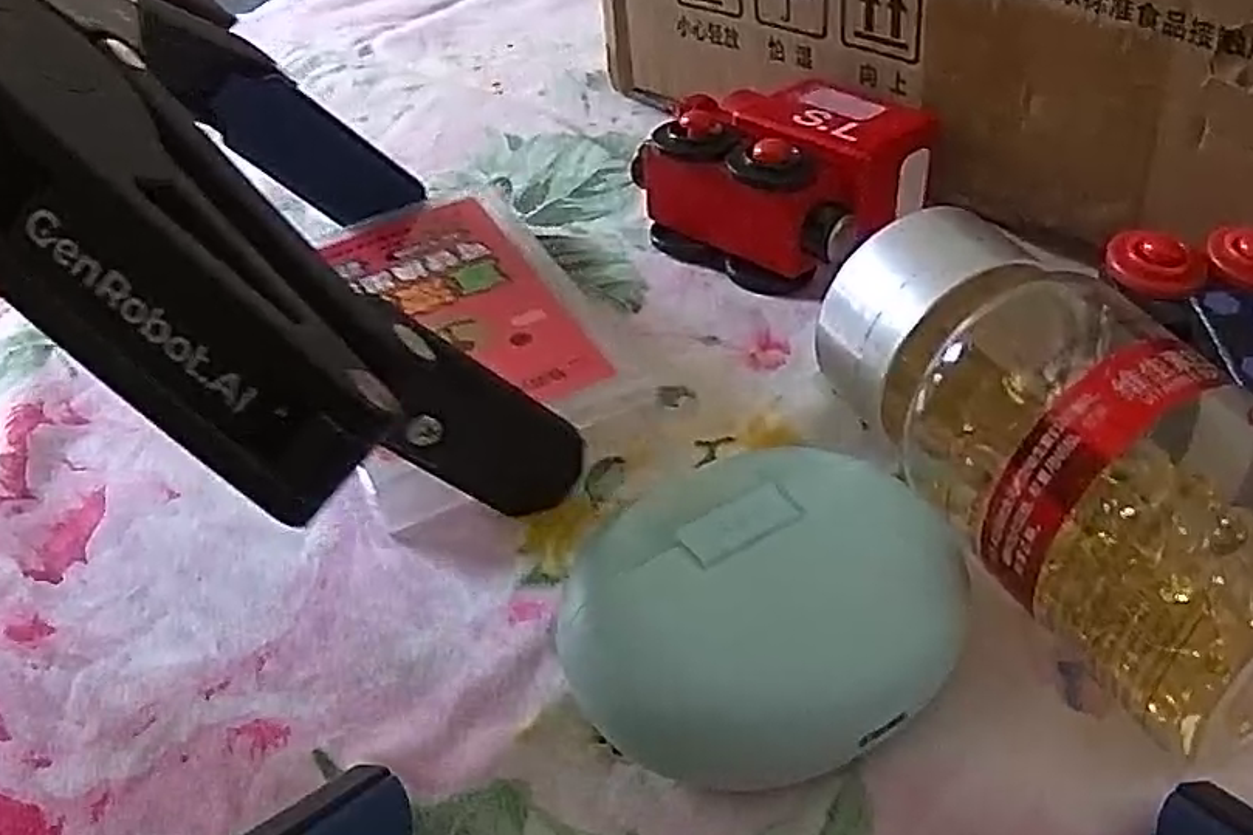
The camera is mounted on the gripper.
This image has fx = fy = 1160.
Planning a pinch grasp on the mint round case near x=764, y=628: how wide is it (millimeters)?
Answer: 57 millimeters.
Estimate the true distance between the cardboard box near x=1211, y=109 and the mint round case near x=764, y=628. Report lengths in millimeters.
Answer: 138 millimeters.
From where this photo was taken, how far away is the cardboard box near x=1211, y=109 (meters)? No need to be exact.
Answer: 0.20 meters.
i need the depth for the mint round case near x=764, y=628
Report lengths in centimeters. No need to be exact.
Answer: 15 centimeters.
